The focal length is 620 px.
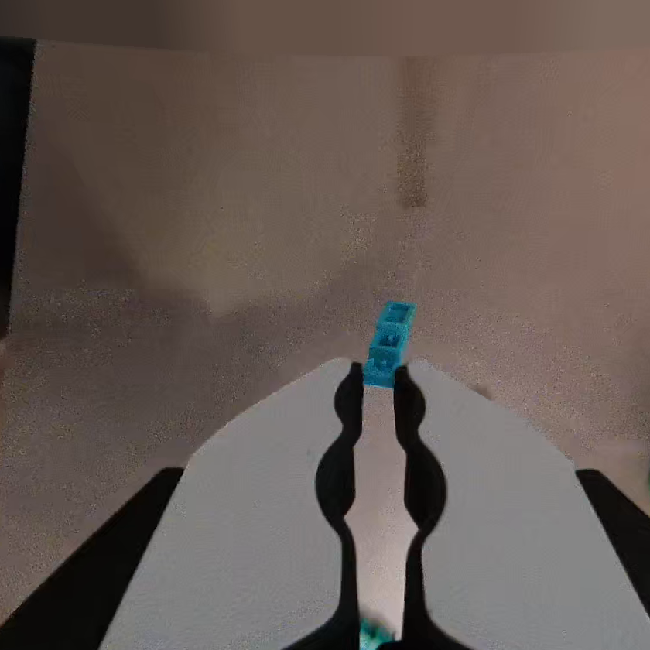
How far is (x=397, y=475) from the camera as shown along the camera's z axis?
8.70 inches

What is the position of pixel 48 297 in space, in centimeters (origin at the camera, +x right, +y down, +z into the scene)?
(-8.7, -0.7, 21.4)

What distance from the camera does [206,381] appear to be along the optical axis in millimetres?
218

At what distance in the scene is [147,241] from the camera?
0.194m

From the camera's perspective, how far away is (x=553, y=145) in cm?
15.4

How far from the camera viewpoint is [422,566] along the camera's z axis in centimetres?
7.5

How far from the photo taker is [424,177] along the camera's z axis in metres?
0.165

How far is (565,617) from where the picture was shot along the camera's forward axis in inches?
2.60

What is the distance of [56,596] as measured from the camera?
75 mm

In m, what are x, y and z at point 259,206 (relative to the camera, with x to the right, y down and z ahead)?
(-0.016, -0.031, 0.180)

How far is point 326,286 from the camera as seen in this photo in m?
0.188
